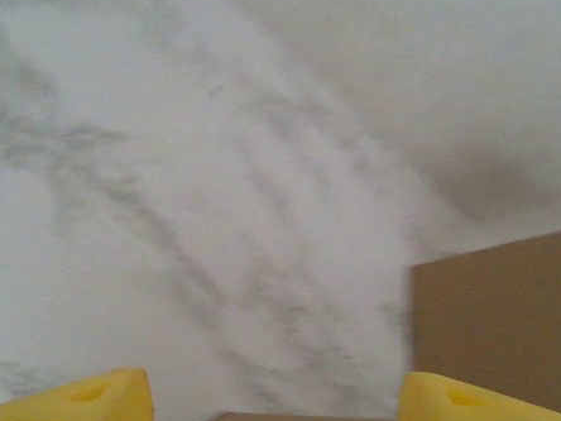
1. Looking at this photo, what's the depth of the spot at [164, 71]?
Looks like 36.1 cm.
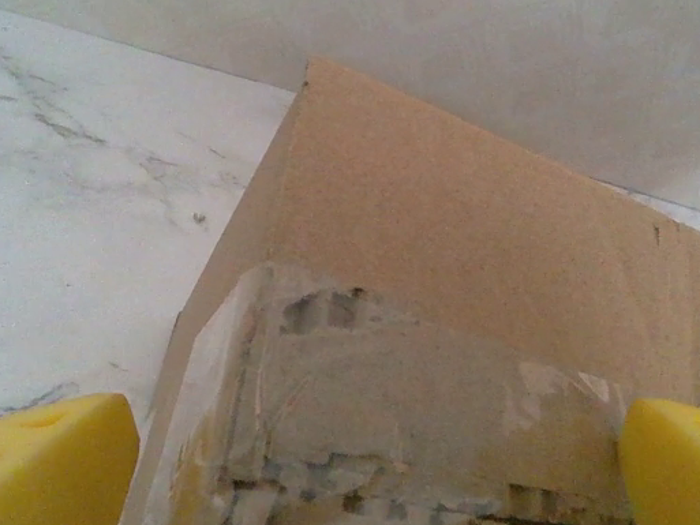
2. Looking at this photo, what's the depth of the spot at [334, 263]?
Looks like 7.7 cm.
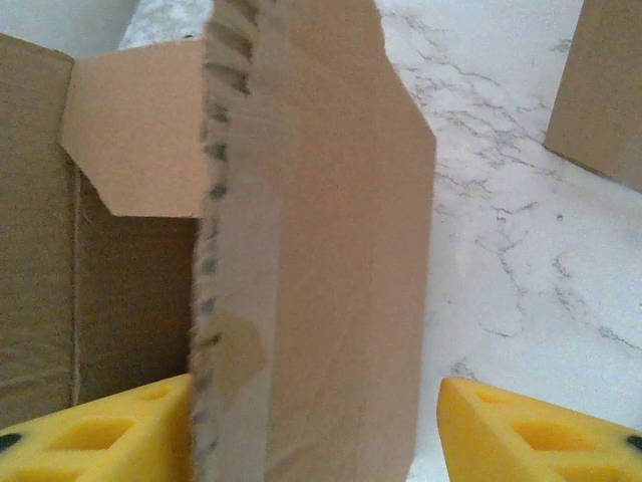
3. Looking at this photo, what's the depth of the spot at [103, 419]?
Looks like 7.3 cm.
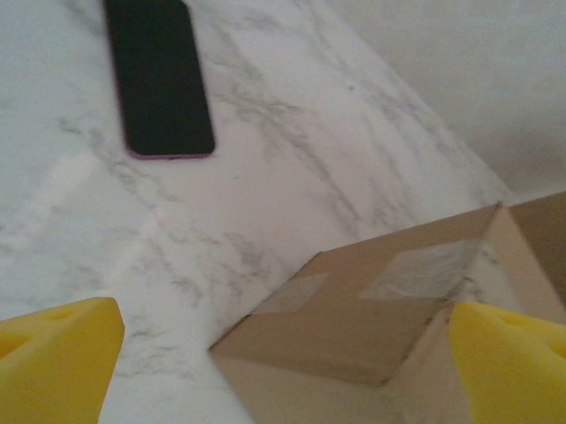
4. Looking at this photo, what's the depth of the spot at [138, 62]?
Looks like 26.7 cm.
